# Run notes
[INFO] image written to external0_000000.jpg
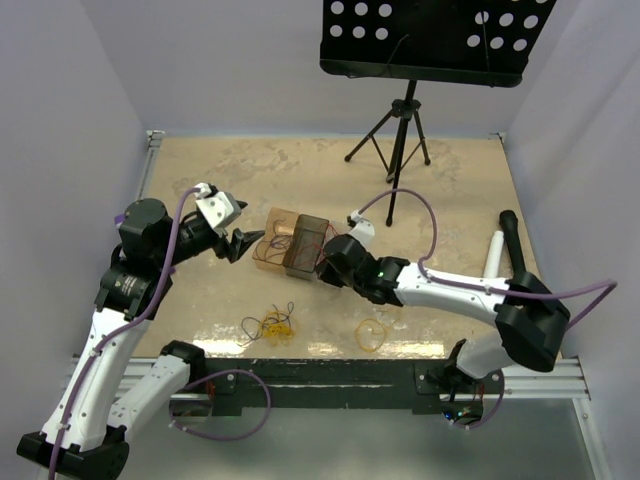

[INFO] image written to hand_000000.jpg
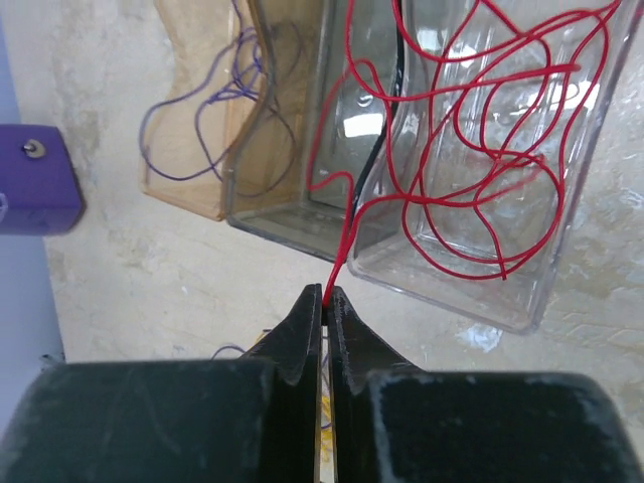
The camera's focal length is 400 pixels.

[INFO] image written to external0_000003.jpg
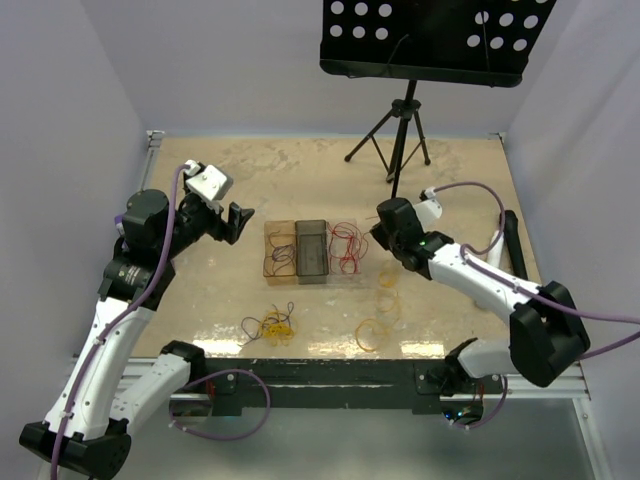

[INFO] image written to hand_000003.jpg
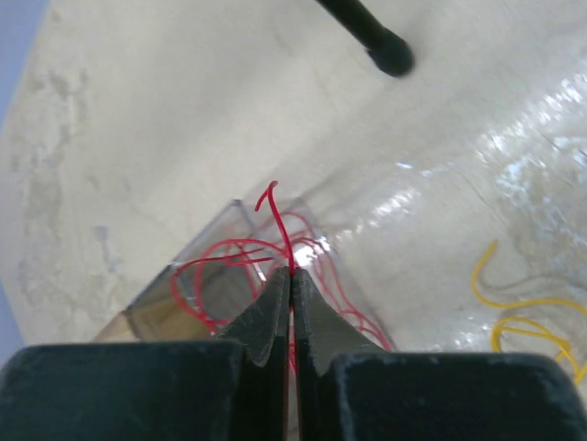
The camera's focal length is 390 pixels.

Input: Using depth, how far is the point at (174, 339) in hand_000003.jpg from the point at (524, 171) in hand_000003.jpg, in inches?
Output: 10.9
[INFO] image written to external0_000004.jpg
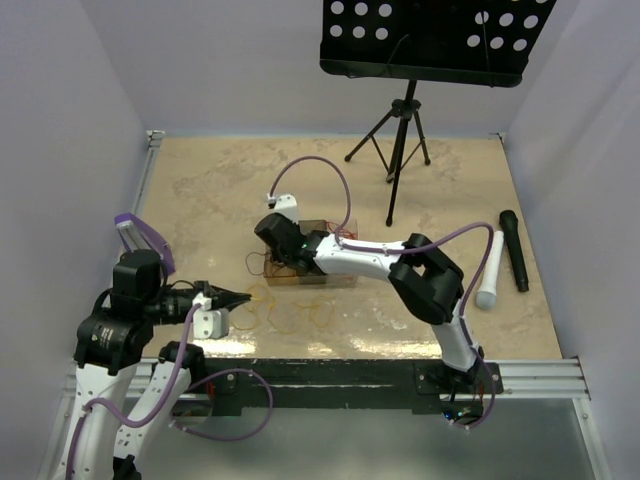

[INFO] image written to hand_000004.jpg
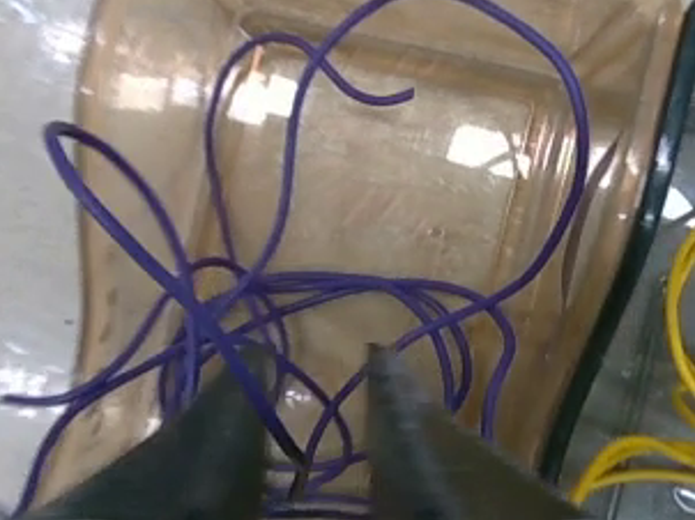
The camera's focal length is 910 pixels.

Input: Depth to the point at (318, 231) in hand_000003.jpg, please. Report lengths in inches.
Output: 10.6
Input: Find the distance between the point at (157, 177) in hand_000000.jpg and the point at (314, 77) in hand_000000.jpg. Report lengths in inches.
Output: 7.3
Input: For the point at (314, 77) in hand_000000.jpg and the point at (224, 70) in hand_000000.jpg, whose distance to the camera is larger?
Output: point at (224, 70) in hand_000000.jpg
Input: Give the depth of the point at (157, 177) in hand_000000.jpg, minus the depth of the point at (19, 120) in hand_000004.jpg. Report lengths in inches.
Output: 6.2
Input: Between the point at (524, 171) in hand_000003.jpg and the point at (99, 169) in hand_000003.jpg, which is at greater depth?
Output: point at (99, 169) in hand_000003.jpg
